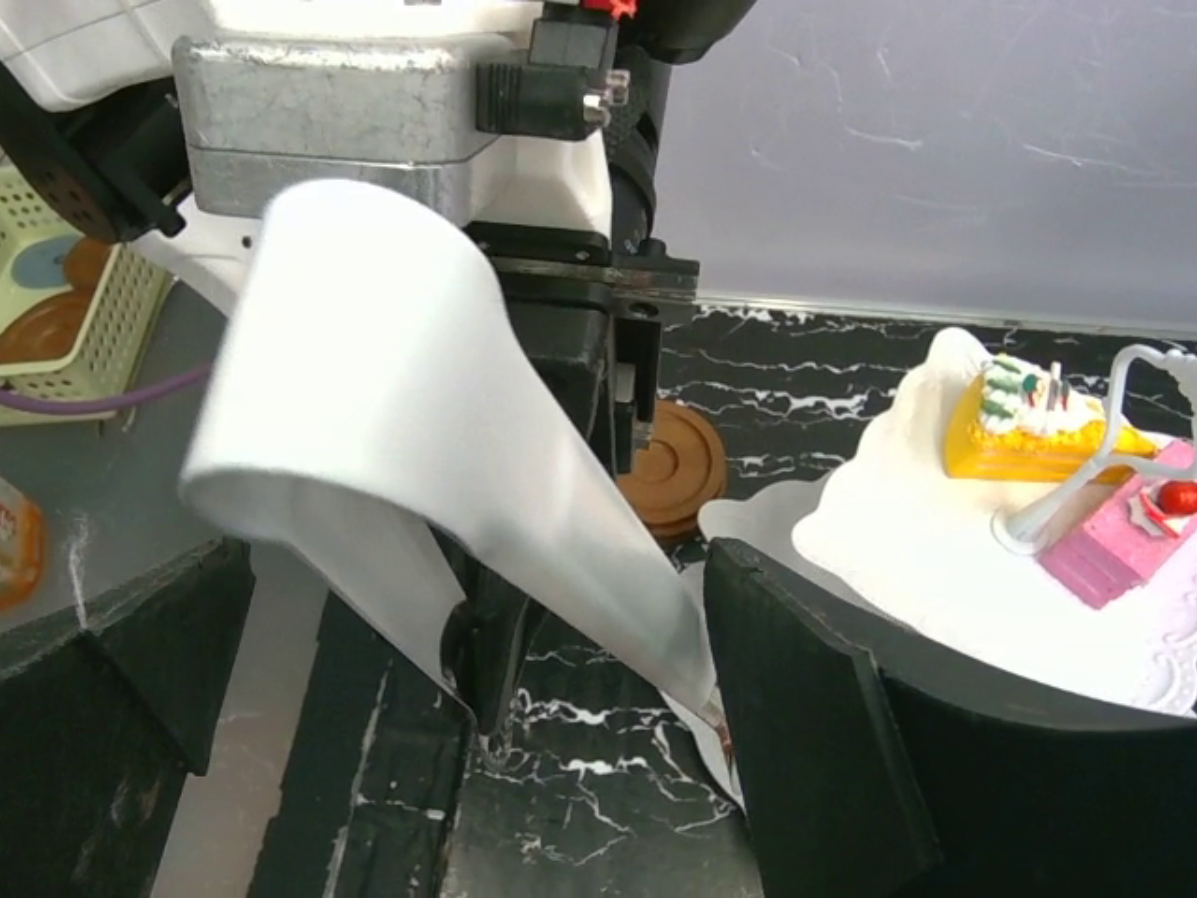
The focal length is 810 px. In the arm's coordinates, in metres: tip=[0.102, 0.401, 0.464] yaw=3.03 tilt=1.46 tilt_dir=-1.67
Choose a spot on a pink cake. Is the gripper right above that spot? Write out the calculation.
Pink cake: pixel (1110, 552)
Spot straight below the gripper: (505, 668)
Error right in the picture ≈ 0.217 m
Error up in the picture ≈ 0.065 m
Picture right, in the arm's axes = (cos(yaw), sin(yaw)) = (cos(3.03), sin(3.03)) = (-0.994, 0.111)
Picture up, in the arm's axes = (-sin(yaw), cos(yaw)) = (-0.111, -0.994)
Move = error right × picture right + error up × picture up = 0.217 × (-0.994, 0.111) + 0.065 × (-0.111, -0.994) = (-0.223, -0.041) m
Target = tip + move = (0.102, 0.401) + (-0.223, -0.041) = (-0.121, 0.360) m
Distance to move = √((-0.223)² + (-0.041)²) = 0.227 m
Lined up (within 0.02 m)? 0.227 ≥ 0.02, so no
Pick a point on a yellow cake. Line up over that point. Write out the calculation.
Yellow cake: pixel (1027, 425)
Spot straight below the gripper: (505, 668)
Error right in the picture ≈ 0.204 m
Error up in the picture ≈ 0.119 m
Picture right, in the arm's axes = (cos(yaw), sin(yaw)) = (cos(3.03), sin(3.03)) = (-0.994, 0.111)
Picture up, in the arm's axes = (-sin(yaw), cos(yaw)) = (-0.111, -0.994)
Move = error right × picture right + error up × picture up = 0.204 × (-0.994, 0.111) + 0.119 × (-0.111, -0.994) = (-0.216, -0.096) m
Target = tip + move = (0.102, 0.401) + (-0.216, -0.096) = (-0.114, 0.305) m
Distance to move = √((-0.216)² + (-0.096)²) = 0.236 m
Lined up to begin with (within 0.02 m)? 0.236 ≥ 0.02, so no
